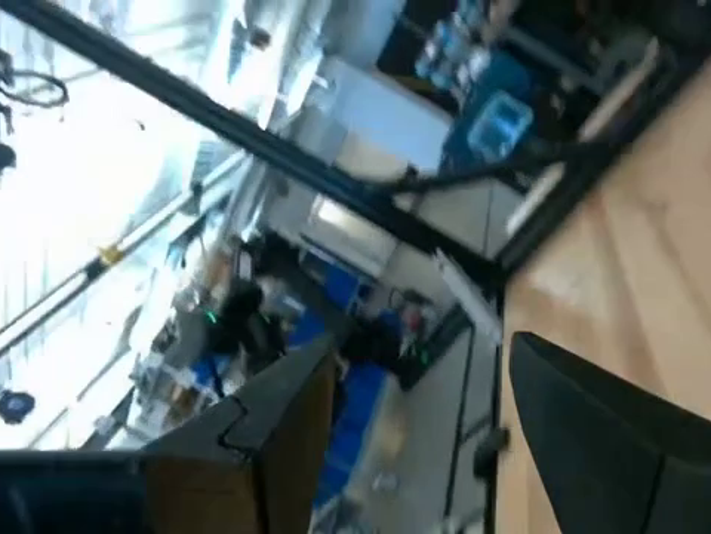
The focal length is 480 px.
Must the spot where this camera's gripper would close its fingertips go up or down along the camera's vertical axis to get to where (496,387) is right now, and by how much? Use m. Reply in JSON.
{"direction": "down", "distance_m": 0.111}

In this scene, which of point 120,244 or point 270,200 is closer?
point 120,244

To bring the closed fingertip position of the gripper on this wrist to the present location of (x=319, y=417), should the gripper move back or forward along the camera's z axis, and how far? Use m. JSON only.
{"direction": "back", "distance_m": 0.022}

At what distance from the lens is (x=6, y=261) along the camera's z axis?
8.313ft

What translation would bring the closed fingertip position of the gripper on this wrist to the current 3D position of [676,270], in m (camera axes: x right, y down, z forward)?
(0.221, -0.017, 0.234)

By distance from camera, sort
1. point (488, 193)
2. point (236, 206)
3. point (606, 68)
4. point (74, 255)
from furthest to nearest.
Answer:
point (236, 206) > point (488, 193) > point (74, 255) > point (606, 68)

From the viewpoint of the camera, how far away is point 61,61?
86.08 inches

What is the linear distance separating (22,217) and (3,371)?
100.1cm

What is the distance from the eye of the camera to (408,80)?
11.526ft

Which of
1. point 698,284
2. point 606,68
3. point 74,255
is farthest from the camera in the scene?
point 74,255

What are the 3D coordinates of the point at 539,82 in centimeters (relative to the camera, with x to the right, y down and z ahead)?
(89.1, -89.0, 229.1)

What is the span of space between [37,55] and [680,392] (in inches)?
91.32

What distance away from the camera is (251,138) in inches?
23.63

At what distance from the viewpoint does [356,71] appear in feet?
13.108

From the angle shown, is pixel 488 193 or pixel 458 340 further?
pixel 488 193

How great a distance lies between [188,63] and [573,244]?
3445 mm

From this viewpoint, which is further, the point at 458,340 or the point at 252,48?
the point at 252,48

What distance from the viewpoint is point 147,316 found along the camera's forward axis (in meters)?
3.593

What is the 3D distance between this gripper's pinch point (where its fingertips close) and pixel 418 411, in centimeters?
340.2

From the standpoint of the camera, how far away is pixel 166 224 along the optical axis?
3.457 meters

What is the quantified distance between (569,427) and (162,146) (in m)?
3.442

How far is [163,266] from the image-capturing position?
3632 mm

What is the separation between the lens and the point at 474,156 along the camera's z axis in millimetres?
2518

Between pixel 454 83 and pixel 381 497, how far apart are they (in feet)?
8.281

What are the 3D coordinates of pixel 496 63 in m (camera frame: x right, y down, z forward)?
(0.670, -0.963, 2.253)

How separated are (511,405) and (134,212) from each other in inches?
128.95

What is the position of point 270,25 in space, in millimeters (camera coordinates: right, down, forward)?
(-652, -1850, 3725)
